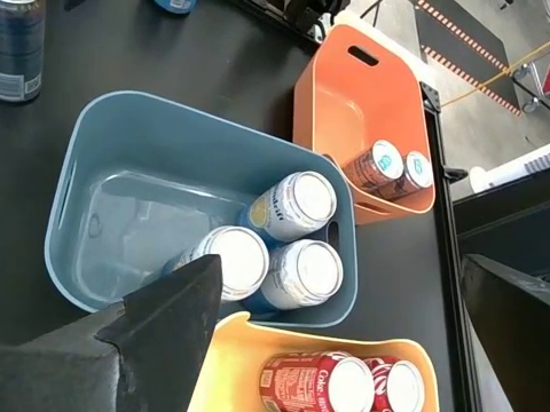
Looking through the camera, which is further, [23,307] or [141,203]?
[141,203]

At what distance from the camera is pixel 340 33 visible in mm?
545

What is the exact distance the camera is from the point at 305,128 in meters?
0.505

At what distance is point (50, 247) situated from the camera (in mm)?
256

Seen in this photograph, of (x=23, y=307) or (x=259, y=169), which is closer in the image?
(x=23, y=307)

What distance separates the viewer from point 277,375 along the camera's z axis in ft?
1.250

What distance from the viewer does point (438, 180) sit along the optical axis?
731 millimetres

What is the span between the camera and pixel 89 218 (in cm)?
38.2

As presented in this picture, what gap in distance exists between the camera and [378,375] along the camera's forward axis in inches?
14.02

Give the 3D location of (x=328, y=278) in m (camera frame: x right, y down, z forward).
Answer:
(0.052, 0.071, 0.358)

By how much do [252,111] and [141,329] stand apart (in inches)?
20.05

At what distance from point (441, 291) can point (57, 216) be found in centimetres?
59.2

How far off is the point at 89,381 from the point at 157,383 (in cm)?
2.1

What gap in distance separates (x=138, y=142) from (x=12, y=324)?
0.190 m

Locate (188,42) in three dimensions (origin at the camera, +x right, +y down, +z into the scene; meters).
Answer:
(-0.120, -0.229, 0.532)

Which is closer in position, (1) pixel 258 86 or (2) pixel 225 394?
(2) pixel 225 394

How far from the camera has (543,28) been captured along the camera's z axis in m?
4.853

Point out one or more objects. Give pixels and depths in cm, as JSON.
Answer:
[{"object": "can", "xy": [4, 41], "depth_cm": 31.8}, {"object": "red cans", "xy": [347, 383], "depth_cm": 32.9}]
